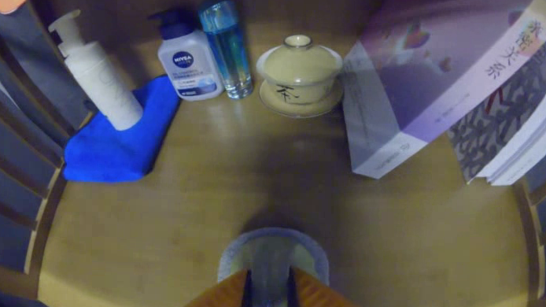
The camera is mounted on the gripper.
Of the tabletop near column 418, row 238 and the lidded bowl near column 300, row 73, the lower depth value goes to the tabletop.
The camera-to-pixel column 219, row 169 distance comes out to 231 mm.
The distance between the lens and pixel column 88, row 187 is 237 mm.
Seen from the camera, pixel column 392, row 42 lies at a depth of 171 mm.
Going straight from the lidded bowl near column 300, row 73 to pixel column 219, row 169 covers 123 mm.
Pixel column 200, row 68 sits 250 mm from the camera.
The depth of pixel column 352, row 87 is 231 mm.
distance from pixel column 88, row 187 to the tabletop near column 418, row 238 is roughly 342 mm
